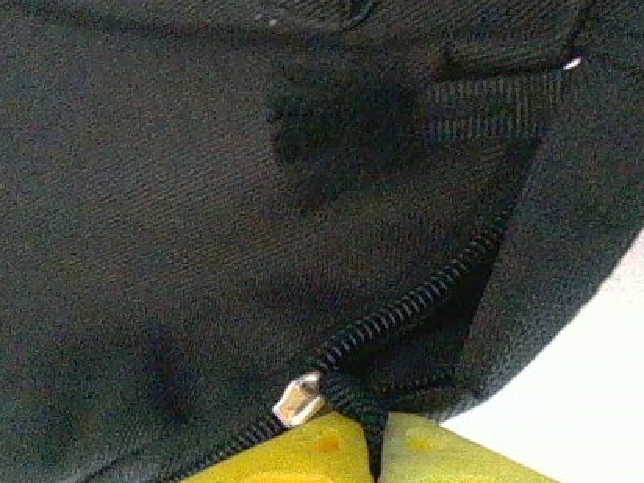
**Estimate the distance between the camera and pixel <627, 89>. [inches]**
About 4.3 inches.

**Is pixel <374, 205> farther from the camera than pixel <593, 22>, or is it the other way around?**
Pixel <374, 205>.

**What's the straight distance from pixel <199, 133> over to pixel <153, 28> (inches)?**
About 1.1 inches.

**Tell me the distance from the viewpoint to pixel <153, 28>. [inches]**
About 5.9 inches.

**What depth would a depth sensor at the camera report for pixel <591, 391> (inches)?**
About 6.5 inches.

**i need the depth for pixel <225, 36>
[inches]**
About 5.7 inches.

**Distance from camera to pixel <199, 133>: does it exceed 3.2 inches? (yes/no)**
Yes.

**Taking depth into account, what's the distance between pixel <591, 391> and pixel <374, 205> (inches)?**
About 3.3 inches.

